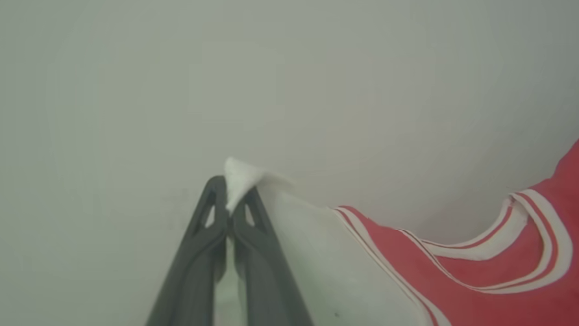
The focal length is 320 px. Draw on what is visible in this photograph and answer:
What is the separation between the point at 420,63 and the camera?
0.339 m

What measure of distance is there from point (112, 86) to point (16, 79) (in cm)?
8.4

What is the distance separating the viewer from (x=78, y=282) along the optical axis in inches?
11.37

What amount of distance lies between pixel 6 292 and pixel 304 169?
327mm

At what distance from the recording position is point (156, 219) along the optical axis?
0.298 m

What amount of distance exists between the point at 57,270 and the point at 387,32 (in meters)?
0.404

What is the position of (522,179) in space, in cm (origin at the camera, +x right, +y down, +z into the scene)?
(27.5, 2.0, 40.9)

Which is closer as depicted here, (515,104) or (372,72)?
(372,72)

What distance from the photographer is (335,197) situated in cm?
34.3

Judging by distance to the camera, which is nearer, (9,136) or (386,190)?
(9,136)

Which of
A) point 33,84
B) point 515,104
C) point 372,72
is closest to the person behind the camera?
point 33,84

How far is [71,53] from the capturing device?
25.1 centimetres

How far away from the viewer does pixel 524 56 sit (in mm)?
384

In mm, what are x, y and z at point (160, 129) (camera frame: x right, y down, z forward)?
(-121, -32, 283)

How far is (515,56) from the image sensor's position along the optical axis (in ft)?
1.238

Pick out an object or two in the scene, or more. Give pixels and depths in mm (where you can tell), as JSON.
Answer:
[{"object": "plain pale backdrop", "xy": [23, 69], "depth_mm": 243}, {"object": "single red jersey", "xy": [509, 322]}]

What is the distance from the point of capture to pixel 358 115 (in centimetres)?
33.3

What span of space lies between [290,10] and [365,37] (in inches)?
3.08
